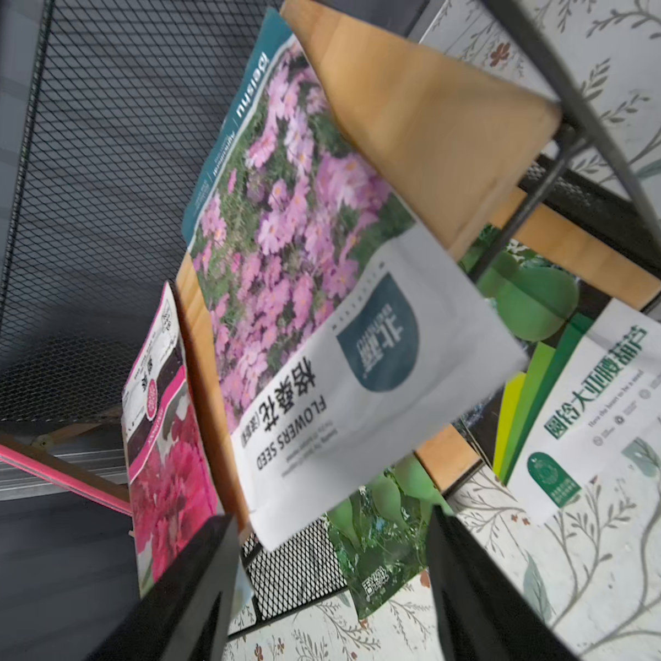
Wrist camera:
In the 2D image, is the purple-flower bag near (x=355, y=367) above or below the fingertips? Above
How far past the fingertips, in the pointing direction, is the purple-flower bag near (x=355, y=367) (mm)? 26 mm
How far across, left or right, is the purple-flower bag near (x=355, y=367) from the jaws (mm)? Right 5 mm
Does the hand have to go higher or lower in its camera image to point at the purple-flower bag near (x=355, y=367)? Up
